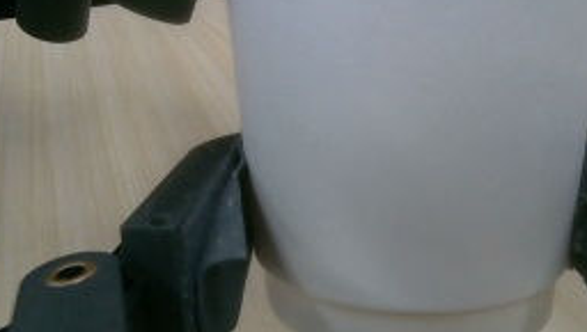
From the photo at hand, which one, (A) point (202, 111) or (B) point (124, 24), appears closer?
(A) point (202, 111)

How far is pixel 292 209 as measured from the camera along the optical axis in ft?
0.248

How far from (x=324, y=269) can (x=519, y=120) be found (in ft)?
0.116

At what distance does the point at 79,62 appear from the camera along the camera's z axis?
1.088 feet

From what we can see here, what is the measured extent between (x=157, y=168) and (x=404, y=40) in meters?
0.200

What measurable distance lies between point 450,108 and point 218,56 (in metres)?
0.290

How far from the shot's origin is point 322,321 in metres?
0.079

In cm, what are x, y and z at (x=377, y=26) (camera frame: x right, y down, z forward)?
(1.0, -1.7, 5.9)

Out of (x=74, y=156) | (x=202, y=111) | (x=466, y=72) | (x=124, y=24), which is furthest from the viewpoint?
(x=124, y=24)

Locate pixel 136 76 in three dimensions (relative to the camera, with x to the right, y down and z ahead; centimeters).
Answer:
(-9.4, -5.5, 31.5)

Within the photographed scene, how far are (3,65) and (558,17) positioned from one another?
1.150 ft

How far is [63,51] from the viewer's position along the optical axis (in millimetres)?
344

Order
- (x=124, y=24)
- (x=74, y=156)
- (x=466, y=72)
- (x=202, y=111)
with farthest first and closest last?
(x=124, y=24) > (x=202, y=111) > (x=74, y=156) > (x=466, y=72)

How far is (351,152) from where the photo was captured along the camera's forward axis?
0.219 feet

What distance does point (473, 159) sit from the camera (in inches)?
2.51

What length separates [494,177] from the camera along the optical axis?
0.065m

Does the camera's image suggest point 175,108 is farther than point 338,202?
Yes

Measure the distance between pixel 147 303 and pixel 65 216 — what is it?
169mm

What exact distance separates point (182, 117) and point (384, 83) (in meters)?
0.227

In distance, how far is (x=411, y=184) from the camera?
66 mm

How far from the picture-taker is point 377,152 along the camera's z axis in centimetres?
6.5

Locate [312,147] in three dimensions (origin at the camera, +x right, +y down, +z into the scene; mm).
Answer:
(3, -3, 69)

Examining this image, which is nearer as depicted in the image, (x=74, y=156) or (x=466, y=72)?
(x=466, y=72)
